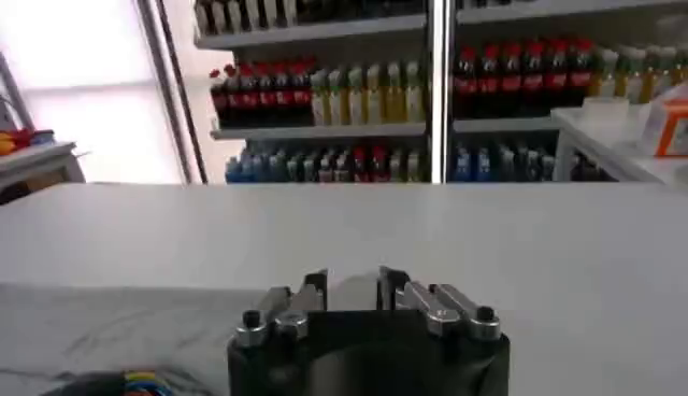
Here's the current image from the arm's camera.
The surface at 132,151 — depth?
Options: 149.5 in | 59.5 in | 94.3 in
94.3 in
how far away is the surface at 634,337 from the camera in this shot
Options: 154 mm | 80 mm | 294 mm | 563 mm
294 mm
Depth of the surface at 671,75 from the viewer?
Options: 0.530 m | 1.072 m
1.072 m
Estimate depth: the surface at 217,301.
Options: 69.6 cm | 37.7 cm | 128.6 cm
37.7 cm
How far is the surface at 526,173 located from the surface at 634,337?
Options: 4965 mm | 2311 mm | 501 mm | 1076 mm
1076 mm
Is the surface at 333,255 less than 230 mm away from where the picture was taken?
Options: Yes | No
No
